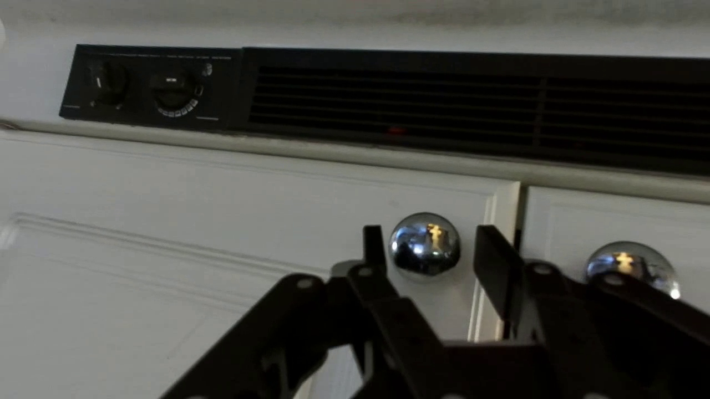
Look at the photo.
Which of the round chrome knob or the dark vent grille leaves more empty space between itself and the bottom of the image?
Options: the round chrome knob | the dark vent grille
the dark vent grille
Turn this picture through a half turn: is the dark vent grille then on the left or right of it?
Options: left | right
left
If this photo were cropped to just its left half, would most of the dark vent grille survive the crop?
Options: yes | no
no
